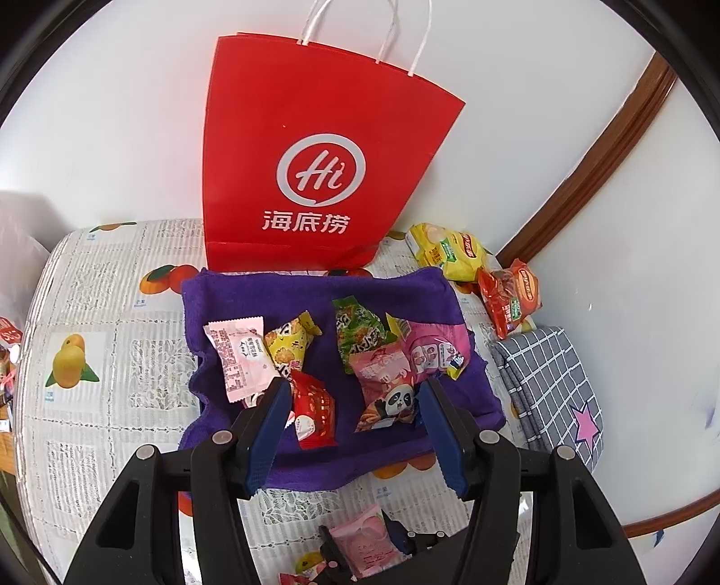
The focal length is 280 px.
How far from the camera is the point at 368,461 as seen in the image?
0.223m

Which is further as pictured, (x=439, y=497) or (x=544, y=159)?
(x=544, y=159)

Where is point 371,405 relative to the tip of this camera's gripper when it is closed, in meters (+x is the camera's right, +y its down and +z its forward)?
(0.016, 0.052, 0.120)

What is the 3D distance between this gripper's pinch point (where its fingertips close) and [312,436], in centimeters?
12.0

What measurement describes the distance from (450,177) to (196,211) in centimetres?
41.2

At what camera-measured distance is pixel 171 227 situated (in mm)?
321

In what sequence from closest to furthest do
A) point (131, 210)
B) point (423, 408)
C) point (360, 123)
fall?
point (423, 408), point (360, 123), point (131, 210)

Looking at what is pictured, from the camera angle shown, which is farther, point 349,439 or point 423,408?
point 349,439

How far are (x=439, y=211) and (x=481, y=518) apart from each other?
52.1 cm

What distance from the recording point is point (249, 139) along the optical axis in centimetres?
18.3

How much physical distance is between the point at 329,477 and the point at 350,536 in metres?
0.066

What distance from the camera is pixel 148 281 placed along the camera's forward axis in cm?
26.9

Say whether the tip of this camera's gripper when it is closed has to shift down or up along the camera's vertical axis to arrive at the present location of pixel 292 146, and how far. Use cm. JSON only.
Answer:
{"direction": "up", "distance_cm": 17.6}

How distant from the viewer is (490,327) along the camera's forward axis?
43.4 centimetres

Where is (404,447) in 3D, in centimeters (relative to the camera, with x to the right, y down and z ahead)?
(4.7, 12.9, 24.0)

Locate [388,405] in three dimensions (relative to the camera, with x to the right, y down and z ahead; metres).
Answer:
(0.031, 0.086, 0.245)

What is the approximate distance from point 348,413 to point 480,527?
238 mm

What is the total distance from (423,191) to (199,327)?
15.66 inches

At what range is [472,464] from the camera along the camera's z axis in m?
0.067

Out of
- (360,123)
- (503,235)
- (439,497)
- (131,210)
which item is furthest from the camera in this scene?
(503,235)

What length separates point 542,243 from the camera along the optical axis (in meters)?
0.577

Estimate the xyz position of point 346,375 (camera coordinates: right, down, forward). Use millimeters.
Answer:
(-9, 68, 295)

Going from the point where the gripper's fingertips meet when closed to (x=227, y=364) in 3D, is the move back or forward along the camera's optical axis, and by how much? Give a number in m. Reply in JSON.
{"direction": "forward", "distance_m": 0.087}

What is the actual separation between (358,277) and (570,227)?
572mm

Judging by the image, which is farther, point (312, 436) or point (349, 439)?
point (349, 439)

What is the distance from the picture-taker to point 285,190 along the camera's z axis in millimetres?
240

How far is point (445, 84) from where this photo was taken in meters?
0.258
